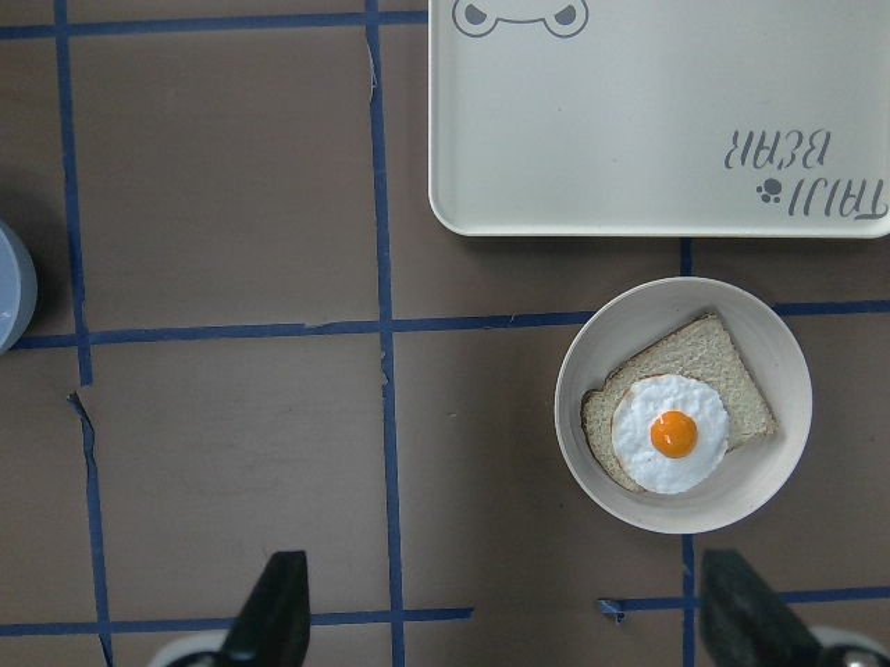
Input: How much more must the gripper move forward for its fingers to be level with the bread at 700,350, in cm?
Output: 34.0 centimetres
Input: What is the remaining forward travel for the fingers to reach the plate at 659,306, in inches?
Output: 13.6 inches
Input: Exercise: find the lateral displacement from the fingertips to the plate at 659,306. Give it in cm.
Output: Right 14.7 centimetres
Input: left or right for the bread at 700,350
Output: Right
